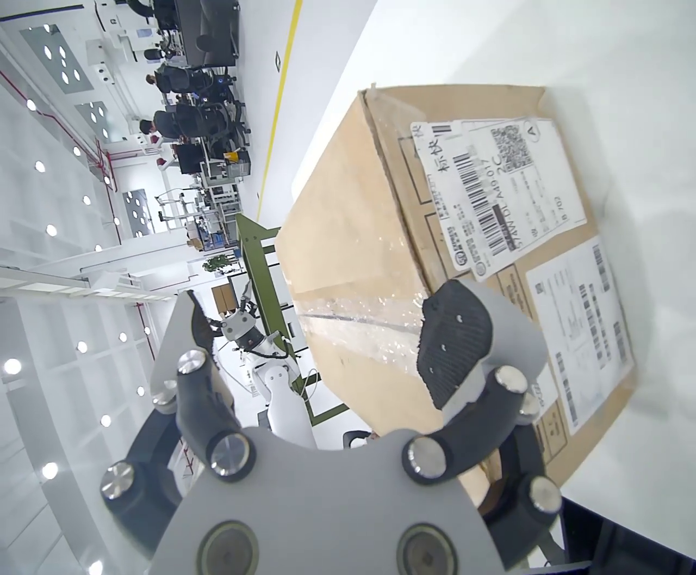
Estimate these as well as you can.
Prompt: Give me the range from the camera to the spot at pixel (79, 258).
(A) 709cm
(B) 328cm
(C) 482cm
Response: C

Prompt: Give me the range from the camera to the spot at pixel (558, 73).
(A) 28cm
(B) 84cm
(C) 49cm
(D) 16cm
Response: D

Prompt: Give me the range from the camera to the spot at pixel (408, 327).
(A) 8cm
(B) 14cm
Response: B

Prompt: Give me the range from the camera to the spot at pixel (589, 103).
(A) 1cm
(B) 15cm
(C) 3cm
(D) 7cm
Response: B

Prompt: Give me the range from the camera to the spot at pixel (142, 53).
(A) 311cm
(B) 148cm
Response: A

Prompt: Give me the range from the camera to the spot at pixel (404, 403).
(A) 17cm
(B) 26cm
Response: A

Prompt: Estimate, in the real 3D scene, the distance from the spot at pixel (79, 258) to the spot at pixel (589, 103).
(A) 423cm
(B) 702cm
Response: B

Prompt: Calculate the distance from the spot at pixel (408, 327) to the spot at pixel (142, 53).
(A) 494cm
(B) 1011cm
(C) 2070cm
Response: A

